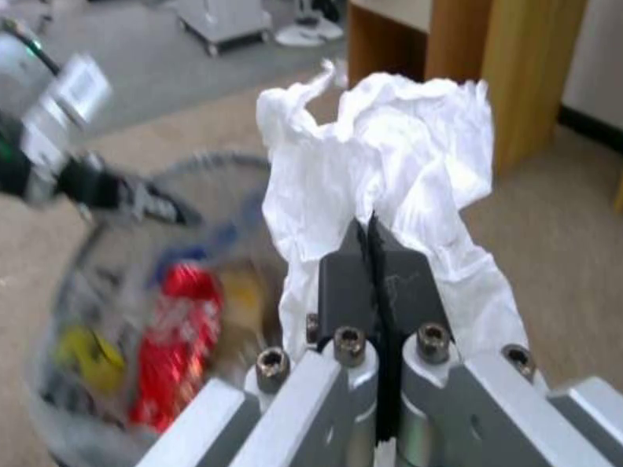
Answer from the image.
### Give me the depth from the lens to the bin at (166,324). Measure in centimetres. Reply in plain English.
In camera coordinates, the bin at (166,324) has a depth of 37.7 centimetres.

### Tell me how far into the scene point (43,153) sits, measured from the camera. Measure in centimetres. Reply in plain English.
Point (43,153) is at a depth of 31.3 centimetres.

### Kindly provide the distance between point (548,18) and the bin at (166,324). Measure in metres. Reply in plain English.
distance from point (548,18) to the bin at (166,324) is roughly 1.072 metres

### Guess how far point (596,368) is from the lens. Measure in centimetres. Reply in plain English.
From the lens, point (596,368) is about 64.1 centimetres away.

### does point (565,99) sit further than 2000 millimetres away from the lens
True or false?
False

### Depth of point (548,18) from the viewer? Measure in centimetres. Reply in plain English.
Point (548,18) is at a depth of 95.9 centimetres.

